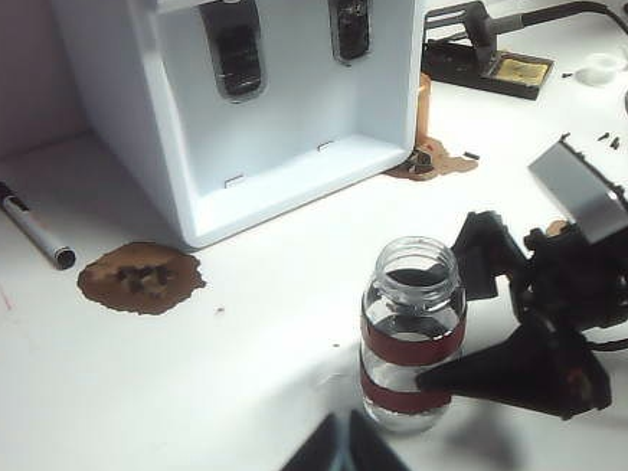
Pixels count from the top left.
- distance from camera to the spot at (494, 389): 36.4 centimetres
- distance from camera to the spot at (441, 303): 36.3 centimetres
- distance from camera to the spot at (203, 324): 51.3 centimetres
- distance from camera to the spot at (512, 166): 64.9 centimetres
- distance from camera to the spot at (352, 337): 49.3 centimetres
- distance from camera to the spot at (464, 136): 69.7 centimetres
